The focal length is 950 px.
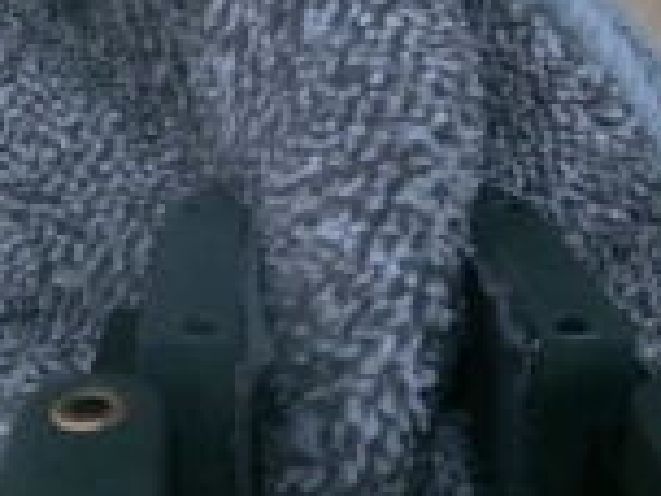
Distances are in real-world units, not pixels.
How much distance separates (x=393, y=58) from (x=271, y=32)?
0.036 ft

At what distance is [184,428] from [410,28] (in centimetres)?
3.8

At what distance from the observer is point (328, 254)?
75mm

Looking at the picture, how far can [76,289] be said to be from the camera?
92 millimetres

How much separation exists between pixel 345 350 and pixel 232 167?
0.022 meters

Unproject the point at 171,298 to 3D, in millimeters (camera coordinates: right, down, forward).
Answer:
(-12, 4, 70)

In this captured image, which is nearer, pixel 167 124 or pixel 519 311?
pixel 519 311

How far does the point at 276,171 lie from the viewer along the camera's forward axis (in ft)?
0.262

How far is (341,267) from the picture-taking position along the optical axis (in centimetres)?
7.4

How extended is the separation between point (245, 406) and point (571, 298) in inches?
0.98

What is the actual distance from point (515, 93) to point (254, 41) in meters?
0.027

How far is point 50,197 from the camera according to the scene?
93mm

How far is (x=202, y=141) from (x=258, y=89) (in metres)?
0.011

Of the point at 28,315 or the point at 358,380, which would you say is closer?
the point at 358,380

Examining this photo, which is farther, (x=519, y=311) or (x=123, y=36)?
(x=123, y=36)

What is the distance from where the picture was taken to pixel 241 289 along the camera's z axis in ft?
0.237

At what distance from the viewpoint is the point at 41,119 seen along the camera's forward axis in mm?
94

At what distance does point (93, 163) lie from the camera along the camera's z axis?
0.306ft

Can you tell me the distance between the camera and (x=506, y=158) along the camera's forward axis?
3.60 inches

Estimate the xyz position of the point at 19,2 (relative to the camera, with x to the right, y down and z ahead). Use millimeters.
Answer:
(-33, -26, 97)

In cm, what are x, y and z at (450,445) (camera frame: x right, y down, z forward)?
(0.9, 1.5, 7.6)
